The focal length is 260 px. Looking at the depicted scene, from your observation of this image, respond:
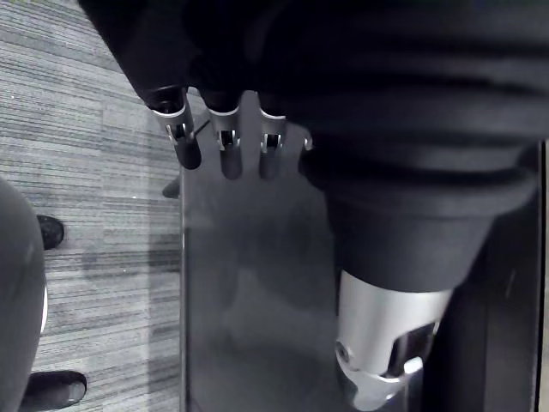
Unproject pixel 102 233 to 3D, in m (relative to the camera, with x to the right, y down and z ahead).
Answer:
(-0.365, 0.043, 0.529)

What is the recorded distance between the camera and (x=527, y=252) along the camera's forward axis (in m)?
0.092

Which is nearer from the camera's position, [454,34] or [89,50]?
[454,34]

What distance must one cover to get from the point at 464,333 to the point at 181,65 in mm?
141

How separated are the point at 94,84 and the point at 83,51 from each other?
0.066 meters

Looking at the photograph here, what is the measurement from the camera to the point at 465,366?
108mm

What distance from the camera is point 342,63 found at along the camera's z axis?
0.155 feet

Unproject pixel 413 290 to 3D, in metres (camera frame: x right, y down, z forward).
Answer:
(0.033, 0.019, 0.064)

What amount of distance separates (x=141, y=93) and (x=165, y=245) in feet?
1.842

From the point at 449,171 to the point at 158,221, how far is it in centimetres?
62.1

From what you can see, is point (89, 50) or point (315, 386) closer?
point (315, 386)

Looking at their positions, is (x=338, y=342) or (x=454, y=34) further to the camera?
(x=338, y=342)

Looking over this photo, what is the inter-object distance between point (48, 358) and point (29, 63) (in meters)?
0.550

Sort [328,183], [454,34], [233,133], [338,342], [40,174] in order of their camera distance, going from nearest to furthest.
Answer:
[454,34] < [328,183] < [338,342] < [233,133] < [40,174]

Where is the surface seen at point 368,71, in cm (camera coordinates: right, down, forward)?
(1.6, -2.5, 4.6)

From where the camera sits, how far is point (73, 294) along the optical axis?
50.3 centimetres

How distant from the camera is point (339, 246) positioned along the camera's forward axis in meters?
0.074

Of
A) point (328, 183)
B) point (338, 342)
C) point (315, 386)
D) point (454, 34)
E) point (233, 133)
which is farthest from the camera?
point (315, 386)

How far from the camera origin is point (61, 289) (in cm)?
49.2

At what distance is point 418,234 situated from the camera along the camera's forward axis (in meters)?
0.058

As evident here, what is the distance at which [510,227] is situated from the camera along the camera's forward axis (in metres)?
0.095

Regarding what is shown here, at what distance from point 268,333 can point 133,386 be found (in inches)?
21.26

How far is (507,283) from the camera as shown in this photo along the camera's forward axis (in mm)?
97
